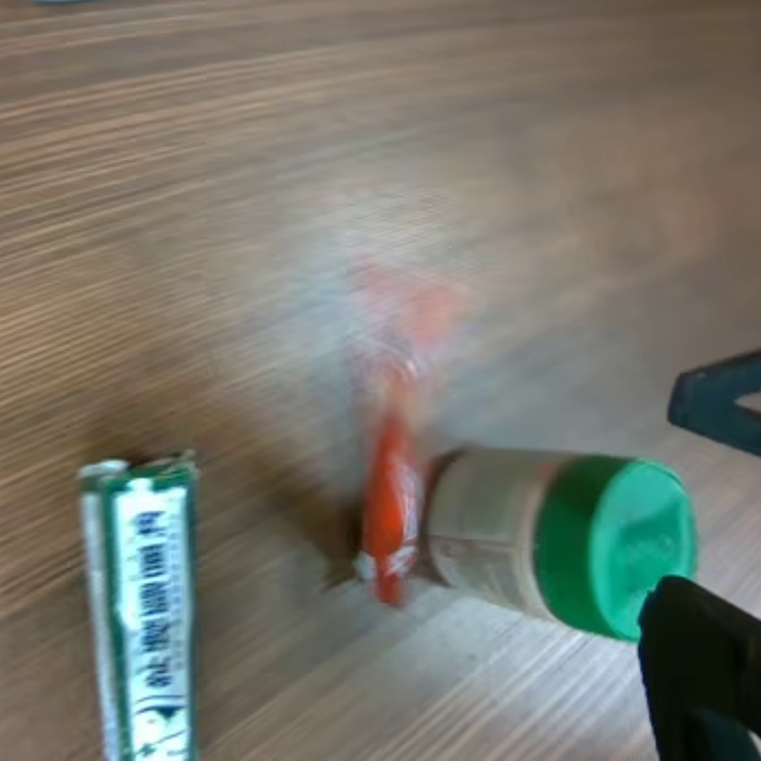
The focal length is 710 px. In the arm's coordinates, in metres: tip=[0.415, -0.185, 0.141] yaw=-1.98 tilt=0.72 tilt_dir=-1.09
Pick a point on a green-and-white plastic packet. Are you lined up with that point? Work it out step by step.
Green-and-white plastic packet: at (137, 498)
Where the gripper would land, going straight down: (44, 502)
Error right in the picture ≈ 0.021 m
Error up in the picture ≈ 0.004 m
Picture right, in the arm's axes = (cos(yaw), sin(yaw)) = (cos(-1.98), sin(-1.98)) = (-0.398, -0.917)
Picture up, in the arm's axes = (-sin(yaw), cos(yaw)) = (0.917, -0.398)
Move = error right * picture right + error up * picture up = 0.021 * (-0.398, -0.917) + 0.004 * (0.917, -0.398) = (-0.005, -0.021) m
Goal = tip + move = (0.415, -0.185) + (-0.005, -0.021) = (0.410, -0.206) m
Distance to move = sqrt((-0.005)^2 + (-0.021)^2) = 0.022 m
Lined up (within 0.02 m)? 0.022 >= 0.02, so no
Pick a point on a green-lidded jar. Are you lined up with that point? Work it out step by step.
Green-lidded jar: at (562, 529)
Where the gripper would land, going straight down: (44, 502)
Error right in the picture ≈ 0.164 m
Error up in the picture ≈ -0.009 m
Picture right, in the arm's axes = (cos(yaw), sin(yaw)) = (cos(-1.98), sin(-1.98)) = (-0.398, -0.917)
Picture up, in the arm's axes = (-sin(yaw), cos(yaw)) = (0.917, -0.398)
Move = error right * picture right + error up * picture up = 0.164 * (-0.398, -0.917) + (-0.009) * (0.917, -0.398) = (-0.074, -0.147) m
Goal = tip + move = (0.415, -0.185) + (-0.074, -0.147) = (0.341, -0.332) m
Distance to move = sqrt((-0.074)^2 + (-0.147)^2) = 0.165 m
Lined up (within 0.02 m)? 0.165 >= 0.02, so no
